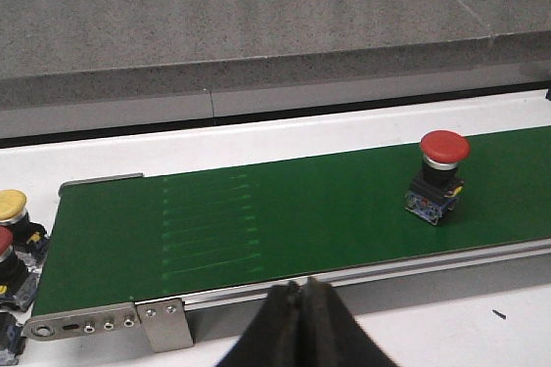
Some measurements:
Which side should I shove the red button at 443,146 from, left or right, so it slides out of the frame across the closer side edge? left
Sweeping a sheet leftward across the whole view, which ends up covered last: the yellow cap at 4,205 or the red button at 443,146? the yellow cap
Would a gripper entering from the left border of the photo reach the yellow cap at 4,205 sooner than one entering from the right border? yes
